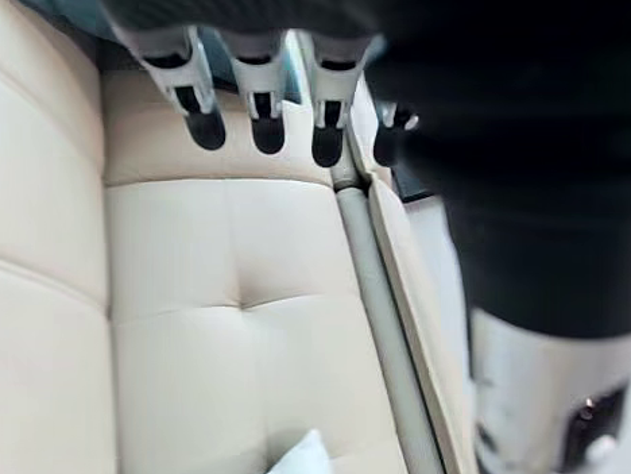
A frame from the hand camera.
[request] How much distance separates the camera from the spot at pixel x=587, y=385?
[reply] 70 millimetres
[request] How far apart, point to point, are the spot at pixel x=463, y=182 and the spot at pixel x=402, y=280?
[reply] 668 millimetres
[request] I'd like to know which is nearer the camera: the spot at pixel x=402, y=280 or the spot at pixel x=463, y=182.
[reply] the spot at pixel x=463, y=182
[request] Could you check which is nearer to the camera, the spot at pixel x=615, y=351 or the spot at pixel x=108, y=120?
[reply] the spot at pixel x=615, y=351
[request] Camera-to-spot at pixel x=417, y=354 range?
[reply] 673 millimetres
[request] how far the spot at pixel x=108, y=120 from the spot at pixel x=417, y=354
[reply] 629 millimetres
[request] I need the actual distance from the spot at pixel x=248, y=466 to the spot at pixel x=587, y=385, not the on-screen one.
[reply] 541 millimetres
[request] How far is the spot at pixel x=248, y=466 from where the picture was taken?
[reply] 522 millimetres
